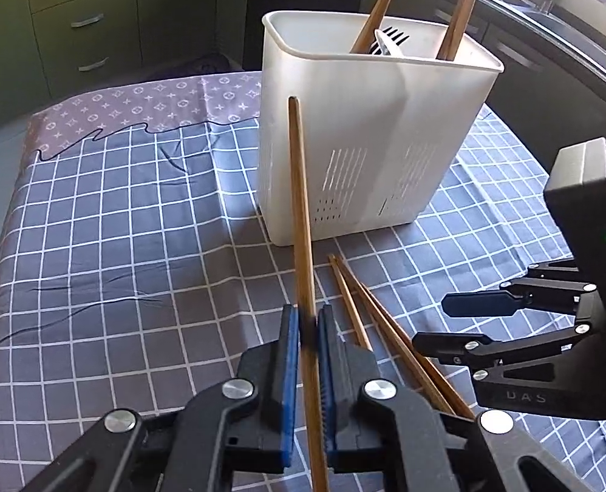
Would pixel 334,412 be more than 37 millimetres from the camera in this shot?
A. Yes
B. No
A
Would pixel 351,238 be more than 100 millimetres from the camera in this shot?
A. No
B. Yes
B
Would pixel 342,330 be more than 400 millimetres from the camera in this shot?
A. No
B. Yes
A
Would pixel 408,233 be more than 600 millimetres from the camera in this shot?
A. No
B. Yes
A
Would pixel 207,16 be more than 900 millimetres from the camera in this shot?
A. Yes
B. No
A
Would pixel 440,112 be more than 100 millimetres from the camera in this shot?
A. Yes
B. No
A
